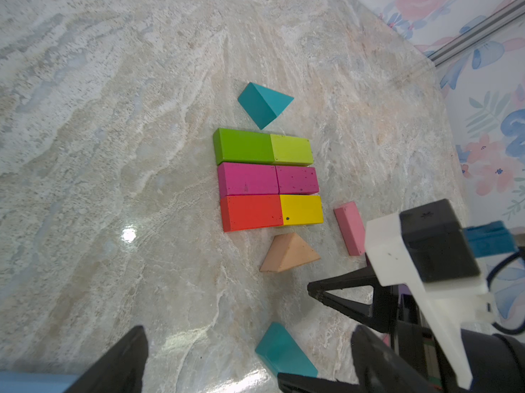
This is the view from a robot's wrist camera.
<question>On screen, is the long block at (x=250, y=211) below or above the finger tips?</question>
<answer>above</answer>
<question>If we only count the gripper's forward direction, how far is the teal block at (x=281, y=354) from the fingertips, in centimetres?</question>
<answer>~6.6 cm</answer>
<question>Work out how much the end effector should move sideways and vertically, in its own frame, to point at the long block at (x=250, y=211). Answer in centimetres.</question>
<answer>left 0.1 cm and down 2.2 cm</answer>
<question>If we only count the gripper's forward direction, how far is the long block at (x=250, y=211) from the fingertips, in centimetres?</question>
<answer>~12.9 cm</answer>
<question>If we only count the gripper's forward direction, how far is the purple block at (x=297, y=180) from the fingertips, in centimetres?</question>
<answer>~17.9 cm</answer>
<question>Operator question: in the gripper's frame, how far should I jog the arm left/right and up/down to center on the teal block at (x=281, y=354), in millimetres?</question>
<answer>right 26 mm and down 118 mm</answer>
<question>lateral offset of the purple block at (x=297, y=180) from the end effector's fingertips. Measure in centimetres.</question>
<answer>right 5.1 cm</answer>
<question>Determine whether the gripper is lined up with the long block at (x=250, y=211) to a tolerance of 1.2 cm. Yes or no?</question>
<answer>no</answer>
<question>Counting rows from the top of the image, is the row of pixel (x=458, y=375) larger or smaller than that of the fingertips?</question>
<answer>larger</answer>
